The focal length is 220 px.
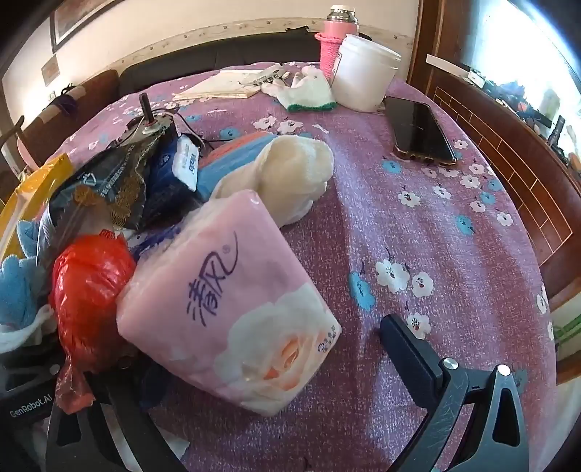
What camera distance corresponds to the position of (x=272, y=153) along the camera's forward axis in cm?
10.8

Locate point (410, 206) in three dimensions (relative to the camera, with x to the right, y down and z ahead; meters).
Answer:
(0.102, -0.036, 0.162)

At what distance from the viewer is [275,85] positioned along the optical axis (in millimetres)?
290

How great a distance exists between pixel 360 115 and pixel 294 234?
0.729 ft

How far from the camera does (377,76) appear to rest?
20.8 centimetres

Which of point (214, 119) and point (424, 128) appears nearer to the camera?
point (424, 128)

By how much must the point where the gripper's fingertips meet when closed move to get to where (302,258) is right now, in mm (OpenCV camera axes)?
(8, -32, 4)

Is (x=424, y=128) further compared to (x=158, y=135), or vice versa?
(x=424, y=128)

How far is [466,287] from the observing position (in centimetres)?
12.0

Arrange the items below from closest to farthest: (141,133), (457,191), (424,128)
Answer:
(141,133) < (457,191) < (424,128)

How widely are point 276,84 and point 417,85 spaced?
1.31 metres

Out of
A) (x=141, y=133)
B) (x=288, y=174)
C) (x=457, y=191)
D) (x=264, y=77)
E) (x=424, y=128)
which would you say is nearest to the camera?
(x=288, y=174)

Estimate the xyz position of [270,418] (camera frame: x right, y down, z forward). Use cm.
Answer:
(-0.8, 8.0, 8.5)

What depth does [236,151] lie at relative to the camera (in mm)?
159

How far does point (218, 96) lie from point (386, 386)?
1.440ft

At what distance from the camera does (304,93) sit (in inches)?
9.31

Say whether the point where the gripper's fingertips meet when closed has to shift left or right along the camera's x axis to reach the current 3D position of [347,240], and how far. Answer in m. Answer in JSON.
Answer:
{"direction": "right", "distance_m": 0.038}

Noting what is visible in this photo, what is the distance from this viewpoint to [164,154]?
0.13m

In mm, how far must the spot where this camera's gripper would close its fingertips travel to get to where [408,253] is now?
89

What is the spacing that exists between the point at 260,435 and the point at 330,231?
5.01 inches

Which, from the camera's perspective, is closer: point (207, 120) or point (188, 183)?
point (188, 183)

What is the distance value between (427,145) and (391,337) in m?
0.22

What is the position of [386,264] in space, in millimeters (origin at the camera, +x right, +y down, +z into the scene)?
(63, 9, 131)

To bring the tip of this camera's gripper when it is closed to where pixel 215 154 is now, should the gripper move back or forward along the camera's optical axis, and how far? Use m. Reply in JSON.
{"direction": "forward", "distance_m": 0.033}

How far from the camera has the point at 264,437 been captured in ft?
0.26

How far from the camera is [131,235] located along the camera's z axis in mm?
145

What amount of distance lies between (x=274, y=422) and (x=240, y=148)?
0.18m
